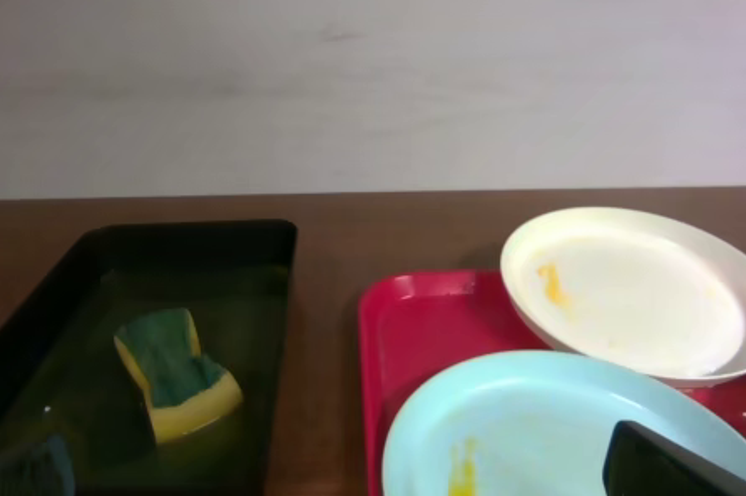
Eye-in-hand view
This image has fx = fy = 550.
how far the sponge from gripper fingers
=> About 0.243 meters.
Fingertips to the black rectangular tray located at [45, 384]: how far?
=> Roughly 0.333 meters.
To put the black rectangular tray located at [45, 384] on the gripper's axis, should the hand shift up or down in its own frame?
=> Down.
